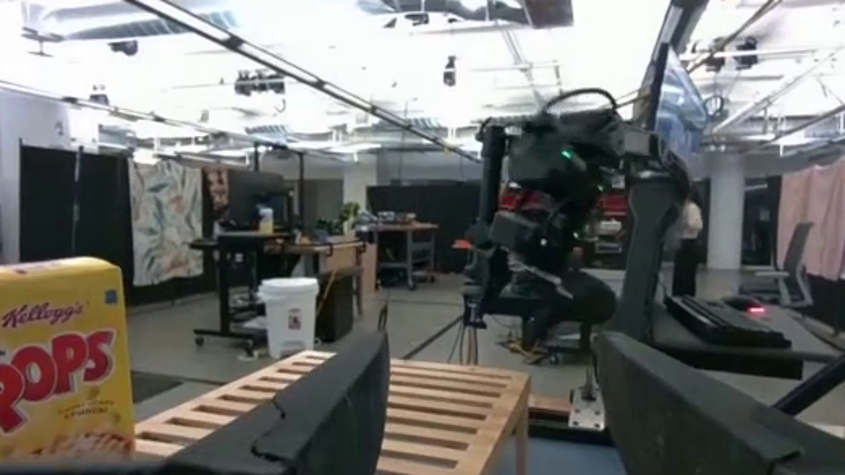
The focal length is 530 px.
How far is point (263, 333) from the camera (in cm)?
426.5
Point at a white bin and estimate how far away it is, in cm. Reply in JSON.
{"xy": [287, 292], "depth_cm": 389.5}
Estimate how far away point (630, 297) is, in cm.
75.2
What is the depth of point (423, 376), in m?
0.499
